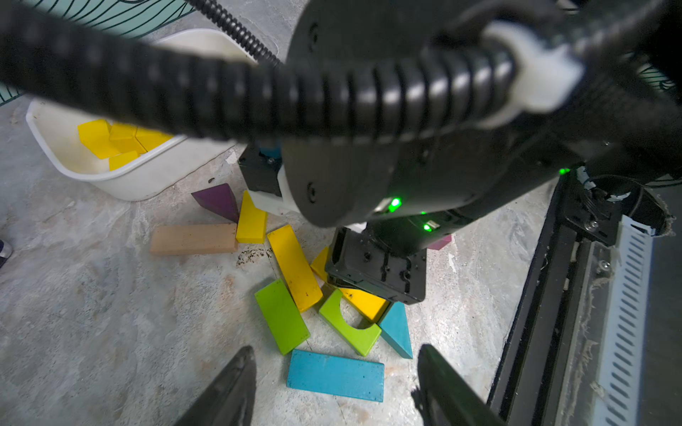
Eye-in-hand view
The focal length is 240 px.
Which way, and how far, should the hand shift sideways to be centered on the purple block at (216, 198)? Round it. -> Left: 14cm
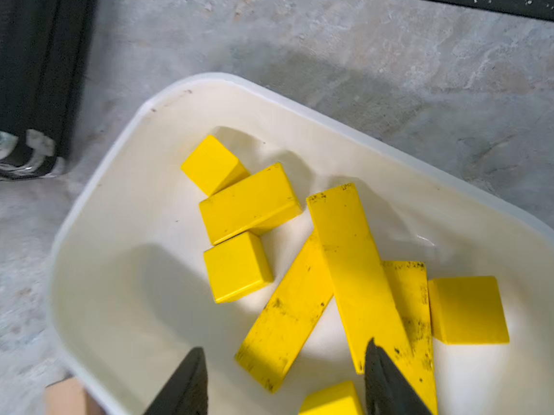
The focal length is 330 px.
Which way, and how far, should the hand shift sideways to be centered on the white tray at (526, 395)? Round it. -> Right: 11cm
